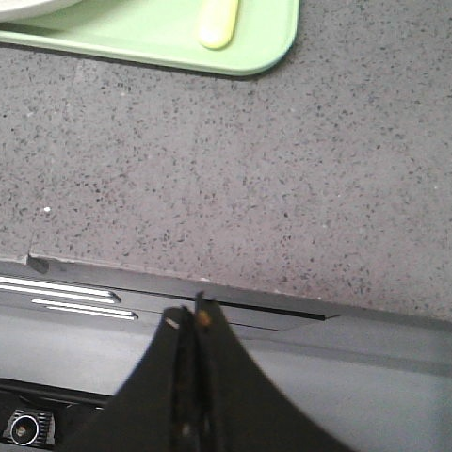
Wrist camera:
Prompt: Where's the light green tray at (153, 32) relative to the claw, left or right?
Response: Left.

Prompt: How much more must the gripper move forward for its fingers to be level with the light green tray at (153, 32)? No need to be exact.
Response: 22 centimeters.

